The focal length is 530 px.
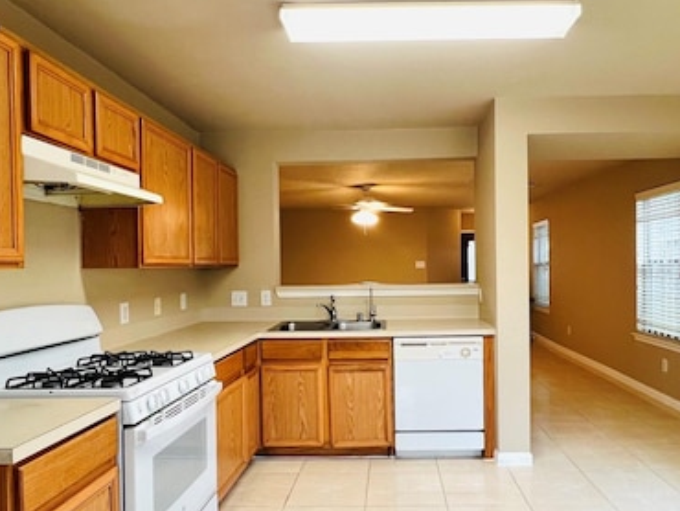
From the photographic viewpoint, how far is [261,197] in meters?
4.32

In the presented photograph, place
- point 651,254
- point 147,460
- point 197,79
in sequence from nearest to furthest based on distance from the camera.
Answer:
point 147,460
point 197,79
point 651,254

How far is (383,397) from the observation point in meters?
3.56

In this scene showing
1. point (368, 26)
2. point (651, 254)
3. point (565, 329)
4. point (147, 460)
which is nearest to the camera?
point (147, 460)

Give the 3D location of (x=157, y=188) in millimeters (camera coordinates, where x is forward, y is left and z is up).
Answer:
(2970, 958, 350)

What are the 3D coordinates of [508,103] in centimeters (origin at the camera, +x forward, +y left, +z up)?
(341, -110, 98)

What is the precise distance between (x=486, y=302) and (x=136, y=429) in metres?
2.67

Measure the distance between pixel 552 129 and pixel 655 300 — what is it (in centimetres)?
257

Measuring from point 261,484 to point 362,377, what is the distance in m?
0.91

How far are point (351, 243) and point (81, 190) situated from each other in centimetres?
727

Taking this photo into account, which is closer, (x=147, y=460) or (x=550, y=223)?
(x=147, y=460)

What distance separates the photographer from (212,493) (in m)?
2.52

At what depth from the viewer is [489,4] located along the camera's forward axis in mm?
2156

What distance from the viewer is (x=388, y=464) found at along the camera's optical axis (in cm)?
348

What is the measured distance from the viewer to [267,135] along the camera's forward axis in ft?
14.2

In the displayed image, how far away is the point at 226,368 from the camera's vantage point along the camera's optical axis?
3.05 metres

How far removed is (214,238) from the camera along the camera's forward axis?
3755mm

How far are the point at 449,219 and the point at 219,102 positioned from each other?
6.64 m

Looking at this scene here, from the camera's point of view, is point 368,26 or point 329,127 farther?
point 329,127

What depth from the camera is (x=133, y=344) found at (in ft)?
10.5

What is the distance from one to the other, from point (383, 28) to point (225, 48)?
0.86 metres

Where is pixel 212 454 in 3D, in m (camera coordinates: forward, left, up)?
(2.56, 0.59, -0.95)

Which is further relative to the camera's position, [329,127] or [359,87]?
[329,127]
